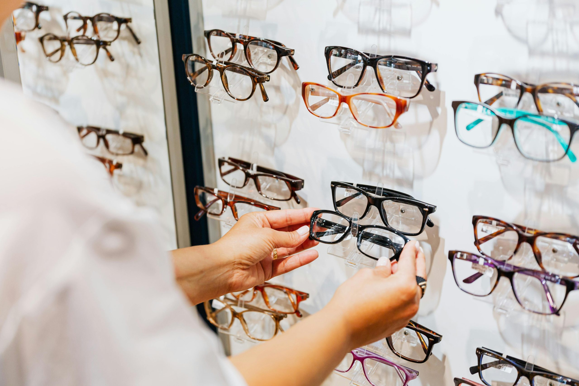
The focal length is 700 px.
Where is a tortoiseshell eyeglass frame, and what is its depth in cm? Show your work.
Location: (374, 65)
Edges: (326, 60), (435, 71)
Size in the image = sqrt((435 - 326)^2 + (71 - 60)^2) = 110 px
Real size ≈ 13.6 cm
Distance = focal length * real size / size in the image = 700 * 13.6 / 110 = 86.5 cm
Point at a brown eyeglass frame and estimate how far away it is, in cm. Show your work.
Location: (352, 107)
Edges: (302, 95), (407, 110)
Size in the image = sqrt((407 - 302)^2 + (110 - 95)^2) = 106 px
Real size ≈ 13.1 cm
Distance = focal length * real size / size in the image = 700 * 13.1 / 106 = 86.5 cm
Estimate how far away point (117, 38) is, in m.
1.131
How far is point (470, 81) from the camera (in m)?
0.839
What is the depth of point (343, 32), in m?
0.915
